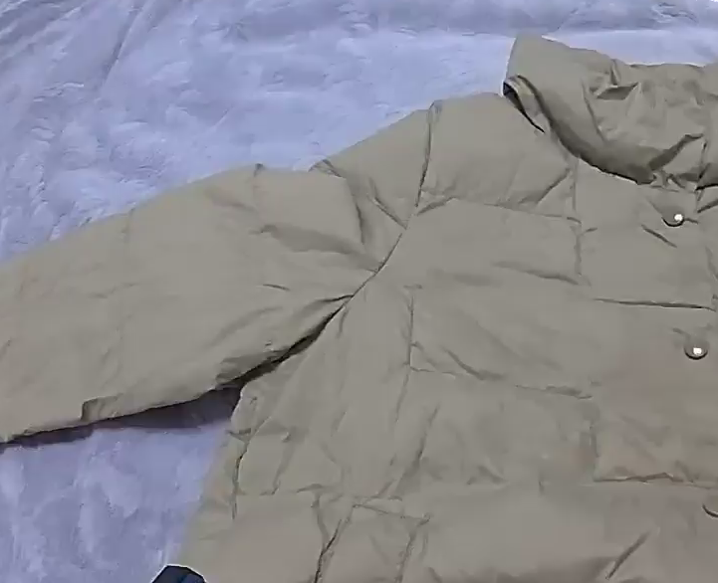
Q1. Nearer to camera: point x=298, y=506, or point x=503, y=103? Answer in a sentence.
A1. I'd say point x=298, y=506.

Q2. What depth would a depth sensor at the camera report for point x=591, y=307? Tell me briefly.
A2. Roughly 0.342 metres.

Q3. Looking at this photo, what's the depth of point x=351, y=0? Answer in a sentence.
A3. It's 0.557 metres away.

Q4. What is the depth value of point x=271, y=529? Tell me briefly.
A4. Looks like 0.284 metres.

Q5. is the camera less than 0.7 metres away from point x=418, y=138
A5. yep

Q6. What's the distance to point x=209, y=498 from the camera position? Tell me briefly.
A6. Roughly 0.308 metres.

